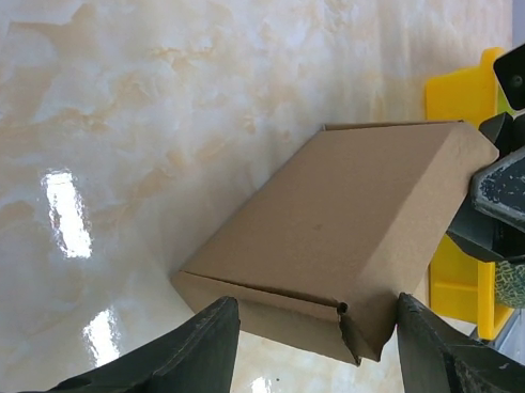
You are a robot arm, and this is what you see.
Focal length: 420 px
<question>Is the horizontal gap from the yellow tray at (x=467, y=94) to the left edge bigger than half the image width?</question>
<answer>Yes.</answer>
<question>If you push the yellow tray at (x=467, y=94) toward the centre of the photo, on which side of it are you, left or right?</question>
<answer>Right.</answer>
